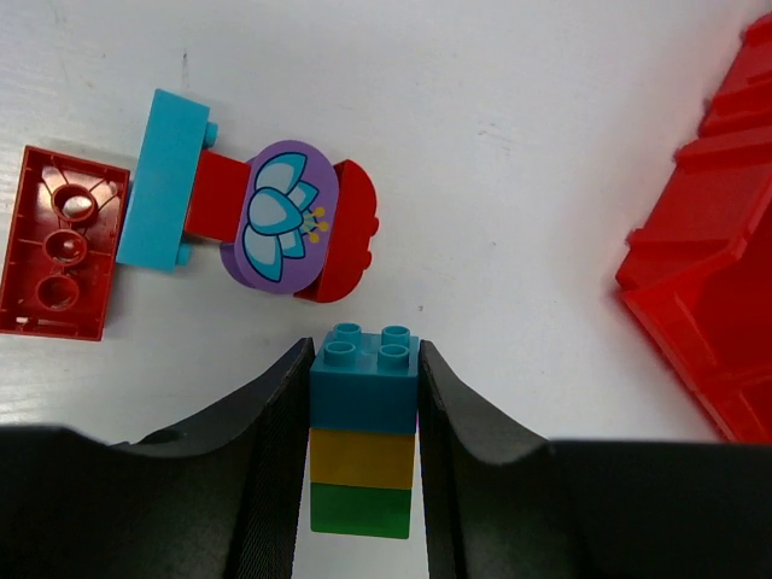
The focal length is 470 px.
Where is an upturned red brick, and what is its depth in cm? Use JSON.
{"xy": [60, 243], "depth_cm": 16.7}
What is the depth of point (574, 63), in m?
0.31
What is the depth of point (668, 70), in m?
0.36
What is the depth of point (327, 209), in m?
0.20
